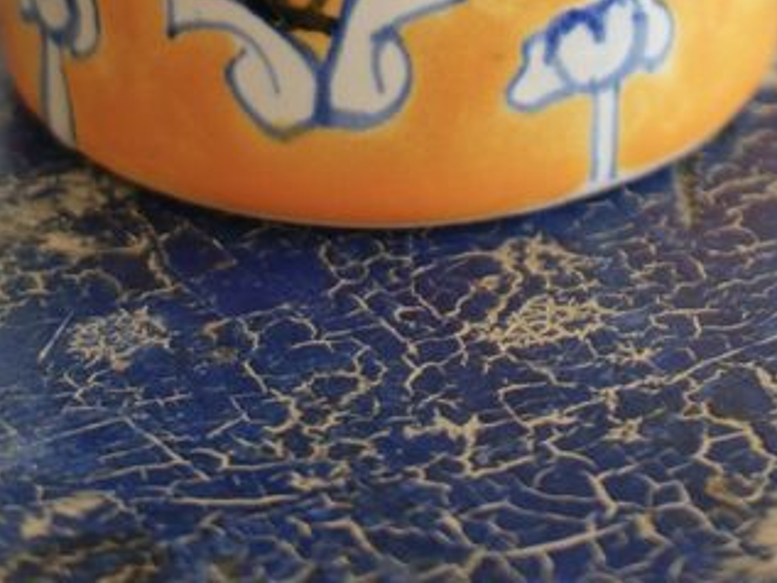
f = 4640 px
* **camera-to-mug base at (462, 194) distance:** 47.9 cm
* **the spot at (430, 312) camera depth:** 47.3 cm
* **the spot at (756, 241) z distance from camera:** 48.2 cm
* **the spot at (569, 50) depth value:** 47.3 cm
